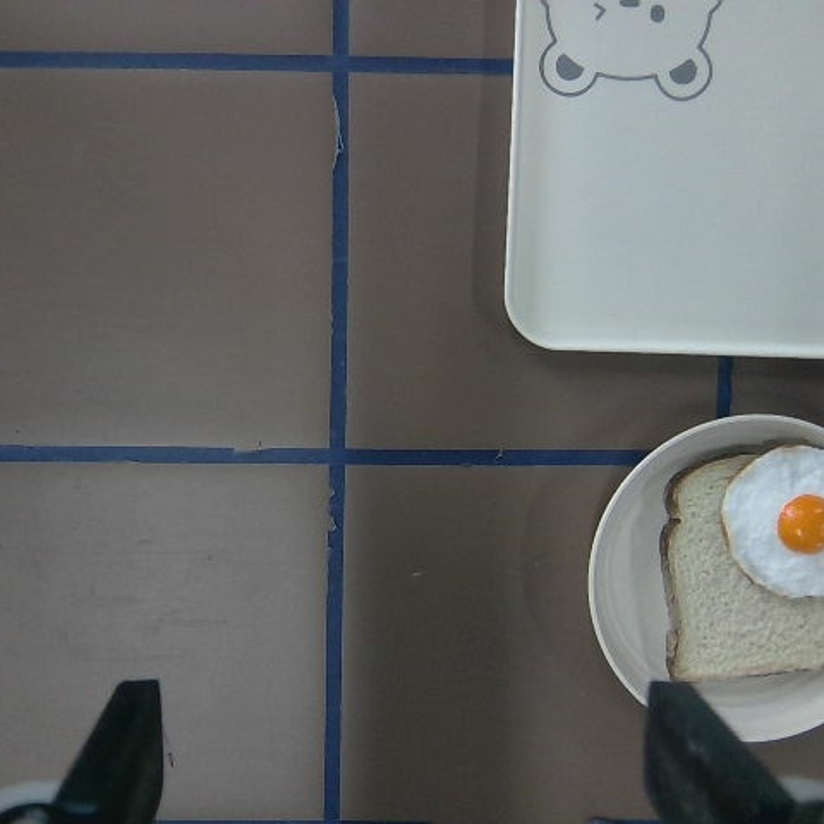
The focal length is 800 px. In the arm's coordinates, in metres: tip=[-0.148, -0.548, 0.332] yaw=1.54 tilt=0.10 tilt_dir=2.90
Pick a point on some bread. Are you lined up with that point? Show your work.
Bread: pixel (733, 630)
Spot straight below the gripper: (349, 501)
Gap right in the picture: about 0.230 m
Gap up in the picture: about -0.081 m
Picture right, in the arm's axes = (cos(yaw), sin(yaw)) = (cos(1.54), sin(1.54)) = (0.031, 1.000)
Picture up, in the arm's axes = (-sin(yaw), cos(yaw)) = (-1.000, 0.031)
Move = gap right * picture right + gap up * picture up = 0.230 * (0.031, 1.000) + (-0.081) * (-1.000, 0.031) = (0.088, 0.227) m
Goal = tip + move = (-0.148, -0.548) + (0.088, 0.227) = (-0.060, -0.321) m
Distance to move = sqrt(0.088^2 + 0.227^2) = 0.243 m
Lined up (within 0.02 m)? 0.243 >= 0.02, so no
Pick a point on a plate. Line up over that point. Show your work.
Plate: pixel (768, 708)
Spot straight below the gripper: (349, 501)
Gap right in the picture: about 0.254 m
Gap up in the picture: about -0.132 m
Picture right, in the arm's axes = (cos(yaw), sin(yaw)) = (cos(1.54), sin(1.54)) = (0.031, 1.000)
Picture up, in the arm's axes = (-sin(yaw), cos(yaw)) = (-1.000, 0.031)
Move = gap right * picture right + gap up * picture up = 0.254 * (0.031, 1.000) + (-0.132) * (-1.000, 0.031) = (0.140, 0.250) m
Goal = tip + move = (-0.148, -0.548) + (0.140, 0.250) = (-0.008, -0.298) m
Distance to move = sqrt(0.140^2 + 0.250^2) = 0.287 m
Lined up before the move (within 0.02 m)? 0.287 >= 0.02, so no
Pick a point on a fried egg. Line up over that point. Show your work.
Fried egg: pixel (799, 510)
Spot straight below the gripper: (349, 501)
Gap right in the picture: about 0.263 m
Gap up in the picture: about -0.008 m
Picture right, in the arm's axes = (cos(yaw), sin(yaw)) = (cos(1.54), sin(1.54)) = (0.031, 1.000)
Picture up, in the arm's axes = (-sin(yaw), cos(yaw)) = (-1.000, 0.031)
Move = gap right * picture right + gap up * picture up = 0.263 * (0.031, 1.000) + (-0.008) * (-1.000, 0.031) = (0.016, 0.263) m
Goal = tip + move = (-0.148, -0.548) + (0.016, 0.263) = (-0.132, -0.285) m
Distance to move = sqrt(0.016^2 + 0.263^2) = 0.263 m
Lined up before the move (within 0.02 m)? 0.263 >= 0.02, so no
